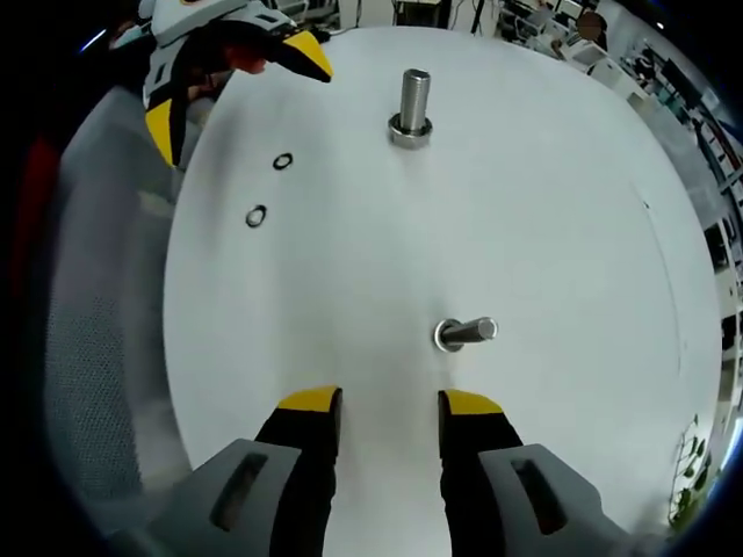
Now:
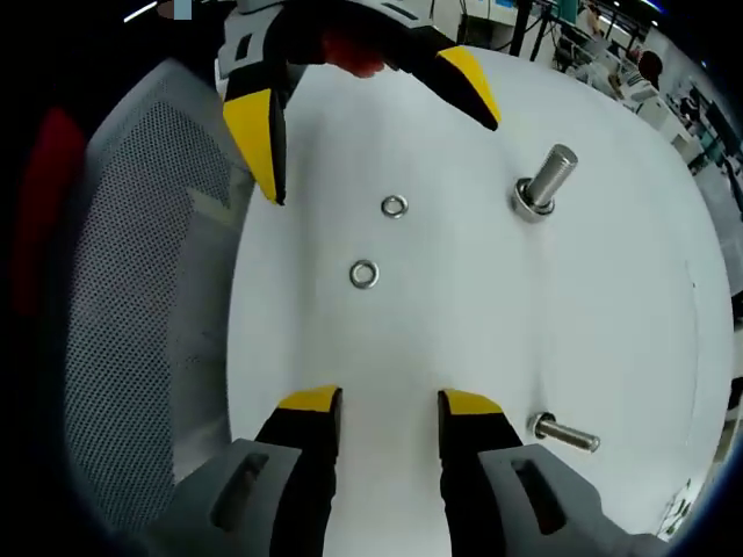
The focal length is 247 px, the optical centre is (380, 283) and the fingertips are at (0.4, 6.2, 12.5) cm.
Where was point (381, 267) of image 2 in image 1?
[270, 209]
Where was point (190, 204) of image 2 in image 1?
[140, 204]
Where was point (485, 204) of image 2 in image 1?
[366, 143]
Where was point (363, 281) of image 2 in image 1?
[256, 222]
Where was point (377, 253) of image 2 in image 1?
[268, 199]
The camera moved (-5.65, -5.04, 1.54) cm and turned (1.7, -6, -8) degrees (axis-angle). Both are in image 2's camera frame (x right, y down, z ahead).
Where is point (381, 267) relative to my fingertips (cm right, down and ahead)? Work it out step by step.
Match in image 1: (270, 209)
Lens distortion: too large to triangulate
Depth by eye ≈ 15.9 cm
Right of the camera = (x − centre x) × depth ÷ focal length = (381 − 380) × 15.9 ÷ 247 = 0.1 cm
Down from the camera = (y − centre y) × depth ÷ focal length = (267 − 283) × 15.9 ÷ 247 = -1.0 cm
From the fingertips = (right, down, depth) − fingertips = (0.1, -1.0, 15.9) − (0.4, 6.2, 12.5) = (-0.3, -7.2, 3.4) cm
Is that point where the fingertips would close? no
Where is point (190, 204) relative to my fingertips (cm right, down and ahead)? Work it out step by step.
Match in image 1: (140, 204)
Lens distortion: too large to triangulate
Depth by eye ≈ 16.9 cm
Right of the camera ≈ -17.5 cm
Down from the camera ≈ -7.3 cm
From the fingertips = (right, down, depth) − fingertips = (-17.5, -7.3, 16.9) − (0.4, 6.2, 12.5) = (-17.9, -13.5, 4.4) cm
Is that point where the fingertips would close? no
